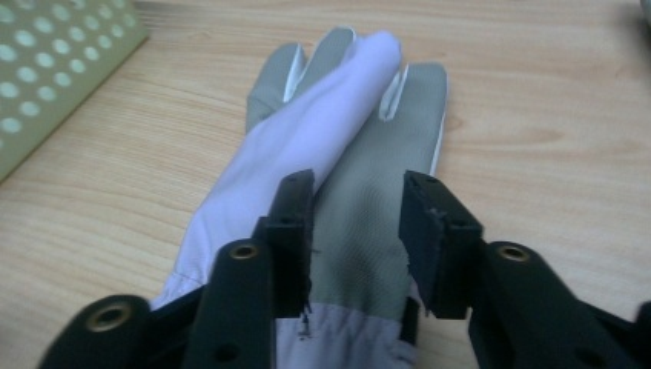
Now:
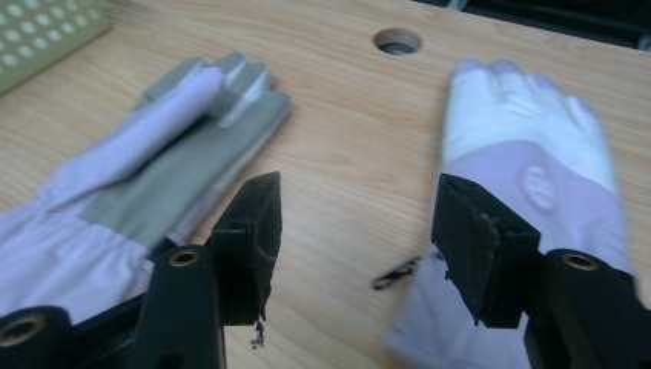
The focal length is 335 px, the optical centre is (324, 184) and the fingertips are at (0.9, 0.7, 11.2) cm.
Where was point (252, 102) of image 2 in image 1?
[402, 81]
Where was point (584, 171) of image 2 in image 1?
out of view
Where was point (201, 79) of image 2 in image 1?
[372, 48]
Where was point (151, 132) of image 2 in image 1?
[327, 140]
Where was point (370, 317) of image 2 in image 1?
out of view
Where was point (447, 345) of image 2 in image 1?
out of view
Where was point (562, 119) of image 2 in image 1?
out of view
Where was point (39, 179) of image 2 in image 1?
[142, 244]
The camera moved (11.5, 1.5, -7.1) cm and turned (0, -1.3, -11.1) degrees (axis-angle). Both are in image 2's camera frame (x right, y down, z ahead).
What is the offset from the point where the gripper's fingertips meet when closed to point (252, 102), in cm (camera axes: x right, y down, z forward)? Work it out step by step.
Match in image 1: (402, 81)
Lens distortion: small
Without the rotation = (402, 81) rotated by (0, 1.3, 11.1) degrees = (429, 98)
Parallax in x = 429 - 252 = 177 px
Pixels from centre = 429 - 324 = 105 px
Depth = (focal length × move right - pixels from centre × move ahead) / parallax = (335 × 11.5 - 105 × (-7.1)) / 177 = (3852.5 - (-745.5)) / 177 = 4598 / 177 = 26.0 cm
Right of the camera = (x - centre x) × depth / focal length = (252 - 324) × 26.0 / 335 = -5.6 cm
Down from the camera = (y - centre y) × depth / focal length = (102 - 184) × 26.0 / 335 = -6.4 cm
From the fingertips = (right, down, depth) - fingertips = (-5.6, -6.4, 26.0) - (0.9, 0.7, 11.2) = (-6.5, -7.1, 14.8) cm
Between the fingers? no
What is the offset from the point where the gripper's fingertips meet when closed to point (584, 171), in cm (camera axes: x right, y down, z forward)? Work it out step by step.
Match in image 1: out of view, so can't triangulate
Estimated depth ≈ 20.1 cm
Right of the camera = (x - centre x) × depth / focal length = (584 - 324) × 20.1 / 335 = 15.6 cm
Down from the camera = (y - centre y) × depth / focal length = (171 - 184) × 20.1 / 335 = -0.8 cm
From the fingertips = (right, down, depth) - fingertips = (15.6, -0.8, 20.1) - (0.9, 0.7, 11.2) = (14.7, -1.5, 8.9) cm
Between the fingers? no
